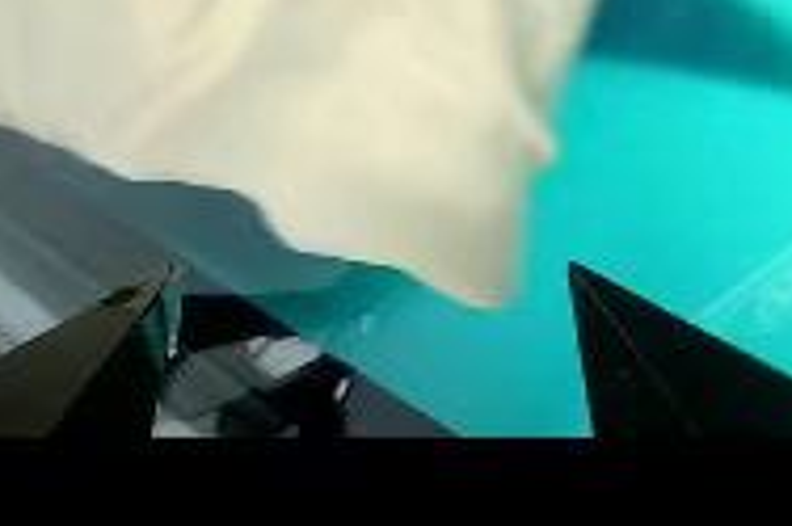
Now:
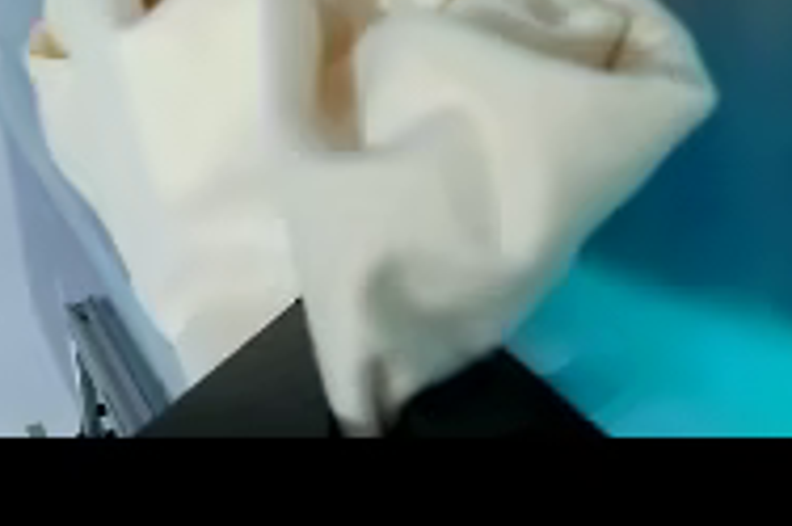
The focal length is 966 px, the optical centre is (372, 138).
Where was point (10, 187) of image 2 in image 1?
out of view
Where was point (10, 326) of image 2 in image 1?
out of view
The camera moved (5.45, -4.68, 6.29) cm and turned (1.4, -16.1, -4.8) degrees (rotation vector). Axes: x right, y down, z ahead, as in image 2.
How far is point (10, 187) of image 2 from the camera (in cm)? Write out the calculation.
Same point in image 1: out of view, so can't triangulate
Estimated depth ~ 104.9 cm
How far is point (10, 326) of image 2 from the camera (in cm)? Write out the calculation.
Same point in image 1: out of view, so can't triangulate
Estimated depth ~ 108.4 cm
